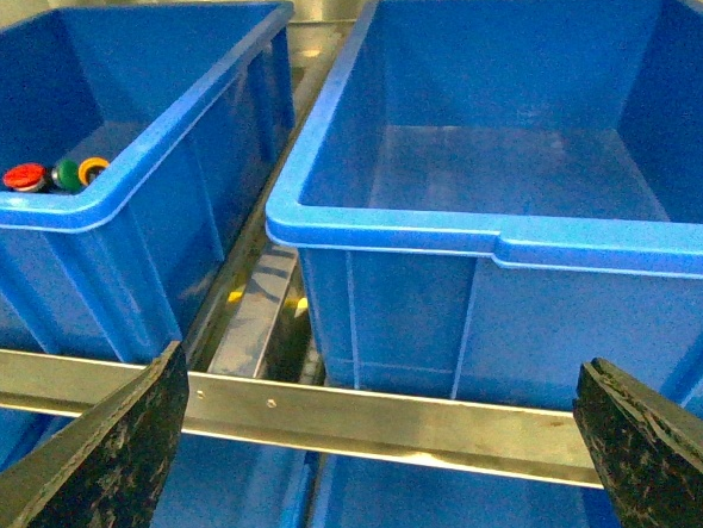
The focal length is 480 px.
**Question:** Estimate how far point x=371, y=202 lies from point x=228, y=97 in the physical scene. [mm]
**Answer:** My estimate is 194 millimeters.

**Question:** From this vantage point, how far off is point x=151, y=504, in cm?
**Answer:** I'd estimate 8.5 centimeters.

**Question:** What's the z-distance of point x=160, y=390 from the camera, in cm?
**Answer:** I'd estimate 8.5 centimeters.

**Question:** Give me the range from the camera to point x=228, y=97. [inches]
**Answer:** It's roughly 18.0 inches from the lens.

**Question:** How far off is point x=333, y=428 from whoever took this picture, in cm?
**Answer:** I'd estimate 33.8 centimeters.

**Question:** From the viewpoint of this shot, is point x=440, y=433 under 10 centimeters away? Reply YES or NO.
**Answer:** NO.

